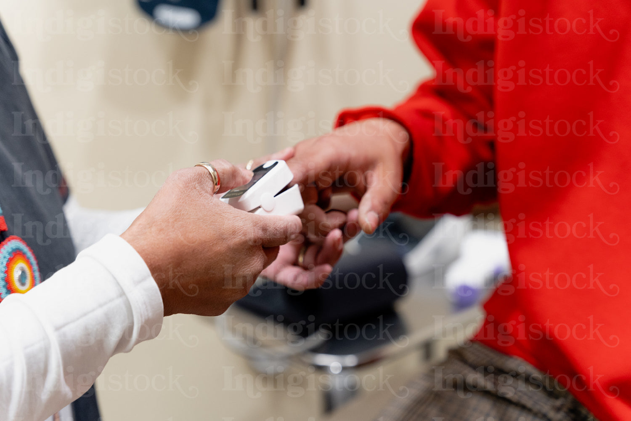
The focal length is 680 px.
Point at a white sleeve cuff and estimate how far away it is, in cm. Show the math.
Location: (131, 284)
Opposite edges: (106, 235), (156, 335)
Size in pixels = sqrt((156 - 106)^2 + (335 - 235)^2) = 112 px
Actual size ≈ 7.3 cm
Distance = focal length * actual size / size in pixels = 680 * 7.3 / 112 = 44.3 cm
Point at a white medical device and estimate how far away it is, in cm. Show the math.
Location: (267, 192)
Opposite edges: (221, 198), (299, 188)
Size in pixels = sqrt((299 - 221)^2 + (198 - 188)^2) = 79 px
Actual size ≈ 6.2 cm
Distance = focal length * actual size / size in pixels = 680 * 6.2 / 79 = 53.4 cm
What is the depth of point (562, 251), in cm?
62.5
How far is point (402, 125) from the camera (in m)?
0.712
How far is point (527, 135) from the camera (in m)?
0.659
